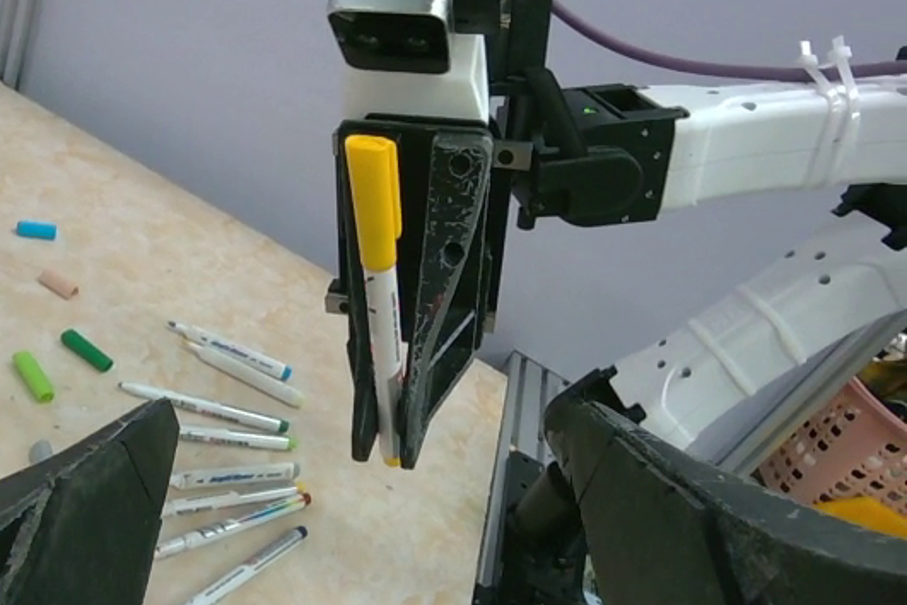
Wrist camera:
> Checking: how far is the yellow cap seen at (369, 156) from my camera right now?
It's about 18 centimetres away.
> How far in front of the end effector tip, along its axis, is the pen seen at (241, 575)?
Still 6 centimetres.
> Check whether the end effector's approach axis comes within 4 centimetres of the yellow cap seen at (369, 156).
yes
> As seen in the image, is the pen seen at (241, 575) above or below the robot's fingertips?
The pen seen at (241, 575) appears below the robot's fingertips in the image.
